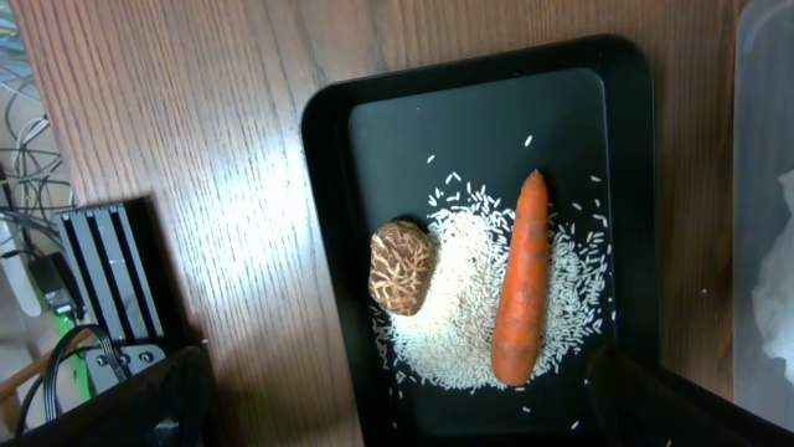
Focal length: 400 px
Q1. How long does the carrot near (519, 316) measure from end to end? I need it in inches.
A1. 5.1 inches

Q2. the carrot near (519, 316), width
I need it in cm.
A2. 2.4 centimetres

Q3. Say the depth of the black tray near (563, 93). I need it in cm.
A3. 23.9 centimetres

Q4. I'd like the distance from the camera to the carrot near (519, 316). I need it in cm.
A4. 25.1 centimetres

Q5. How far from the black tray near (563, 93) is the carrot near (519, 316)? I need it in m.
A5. 0.137 metres

